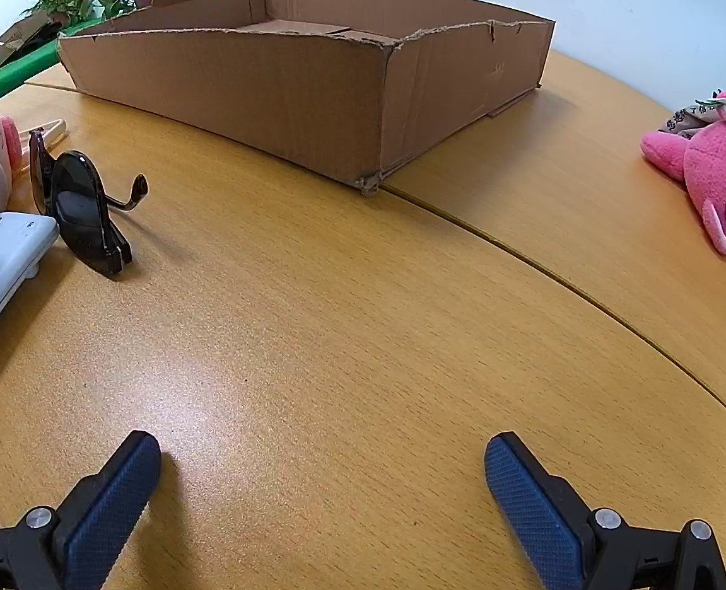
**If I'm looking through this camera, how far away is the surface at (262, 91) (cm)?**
About 17.6 cm

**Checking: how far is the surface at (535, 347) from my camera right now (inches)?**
About 5.6 in

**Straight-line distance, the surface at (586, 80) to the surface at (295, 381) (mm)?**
About 672 mm

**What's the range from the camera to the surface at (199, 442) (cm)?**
About 10.8 cm

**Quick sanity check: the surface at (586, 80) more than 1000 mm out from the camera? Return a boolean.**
False

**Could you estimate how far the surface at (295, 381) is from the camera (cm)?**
About 12.6 cm

